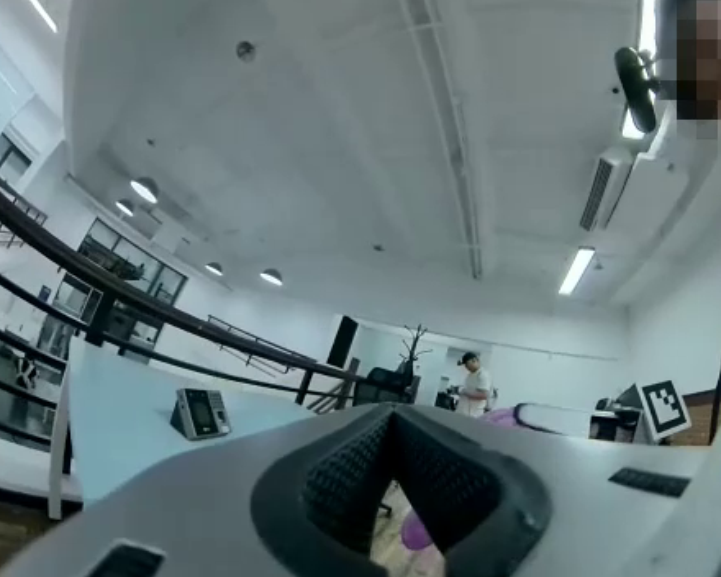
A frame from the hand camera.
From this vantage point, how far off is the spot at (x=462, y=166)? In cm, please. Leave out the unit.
239
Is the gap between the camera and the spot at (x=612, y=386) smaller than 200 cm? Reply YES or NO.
NO
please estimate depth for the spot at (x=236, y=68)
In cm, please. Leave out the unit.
226
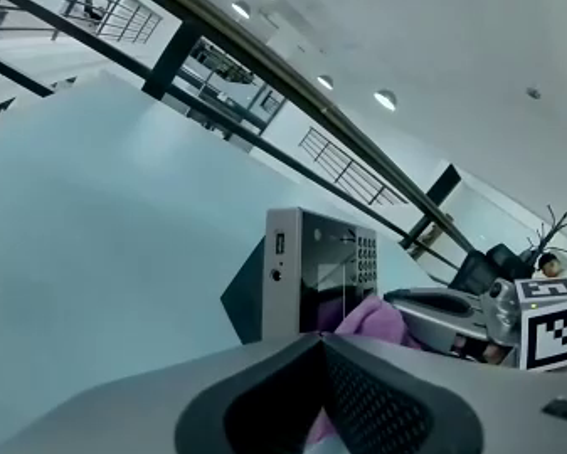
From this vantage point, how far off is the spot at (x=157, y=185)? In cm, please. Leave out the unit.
29
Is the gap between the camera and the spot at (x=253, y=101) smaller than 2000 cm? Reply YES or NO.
YES
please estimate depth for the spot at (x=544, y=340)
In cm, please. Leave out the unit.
14
